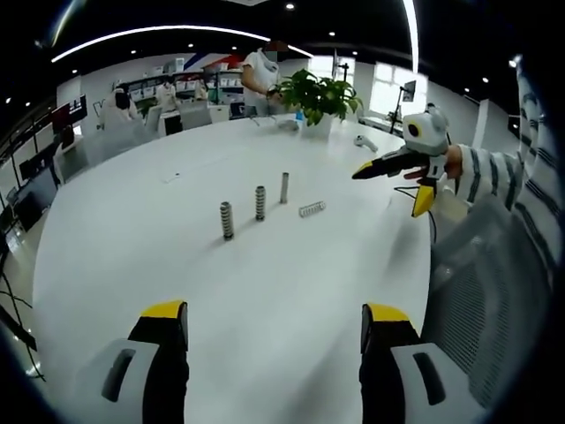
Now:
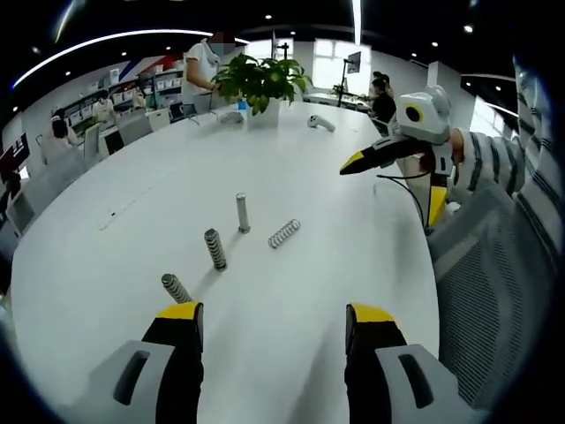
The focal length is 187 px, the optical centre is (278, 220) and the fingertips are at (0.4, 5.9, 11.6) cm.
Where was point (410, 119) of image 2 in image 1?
[411, 135]
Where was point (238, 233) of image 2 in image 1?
[278, 203]
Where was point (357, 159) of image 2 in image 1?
[367, 167]
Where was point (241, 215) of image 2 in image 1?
[283, 189]
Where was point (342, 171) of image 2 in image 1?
[355, 176]
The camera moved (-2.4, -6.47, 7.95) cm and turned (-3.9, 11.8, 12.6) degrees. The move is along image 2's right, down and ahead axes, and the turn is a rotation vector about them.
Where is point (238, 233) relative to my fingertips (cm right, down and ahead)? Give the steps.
Match in image 1: (278, 203)
Lens distortion: small
Corrected for the turn = (278, 203) rotated by (3.9, -11.8, -12.6) degrees = (234, 194)
Disparity in y = 194 − 233 = -39 px
Pixels from centre = 194 − 220 = -26 px
Depth = (focal length × move down − pixels from centre × move ahead) ÷ disparity = (187 × (-6.47) − (-26) × 7.95) ÷ (-39) = (-1209.89 − (-206.7)) ÷ (-39) = -1003.19 ÷ (-39) = 25.7 cm
Right of the camera = (x − centre x) × depth ÷ focal length = (238 − 278) × 25.7 ÷ 187 = -5.5 cm
Down from the camera = (y − centre y) × depth ÷ focal length = (233 − 220) × 25.7 ÷ 187 = 1.8 cm
From the fingertips = (right, down, depth) − fingertips = (-5.5, 1.8, 25.7) − (0.4, 5.9, 11.6) = (-5.9, -4.1, 14.1) cm
If I closed now, would that point be between the fingertips? no
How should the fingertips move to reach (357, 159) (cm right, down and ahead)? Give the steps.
Match in image 1: (367, 167)
Lens distortion: too large to triangulate
Estimated depth ≈ 25.2 cm
Right of the camera ≈ 11.9 cm
Down from the camera ≈ -9.1 cm
From the fingertips = (right, down, depth) − fingertips = (11.9, -9.1, 25.2) − (0.4, 5.9, 11.6) = (11.5, -15.0, 13.6) cm
If I closed now, would that point be between the fingertips? no
